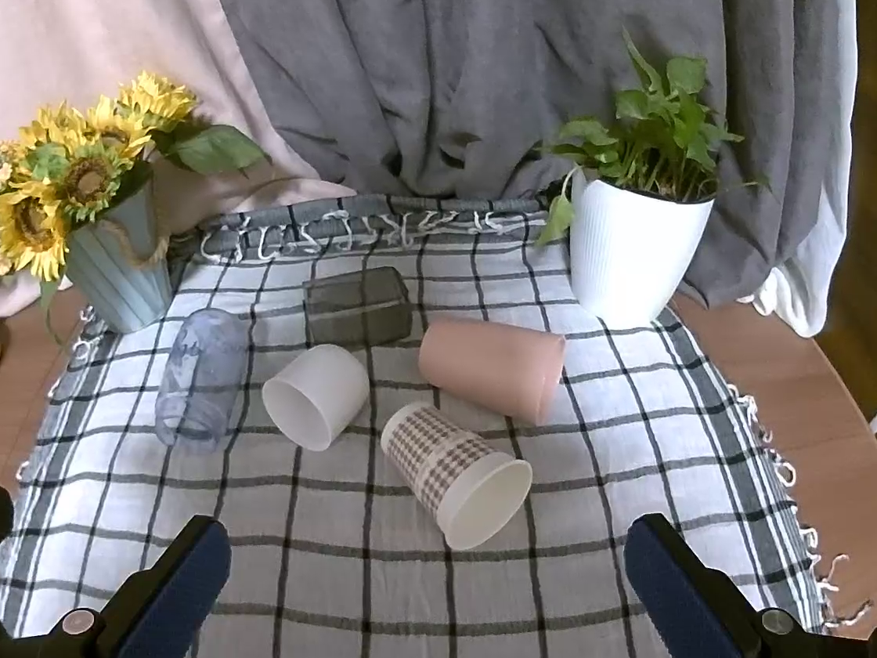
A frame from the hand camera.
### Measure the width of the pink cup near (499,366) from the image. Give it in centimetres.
6.4 centimetres

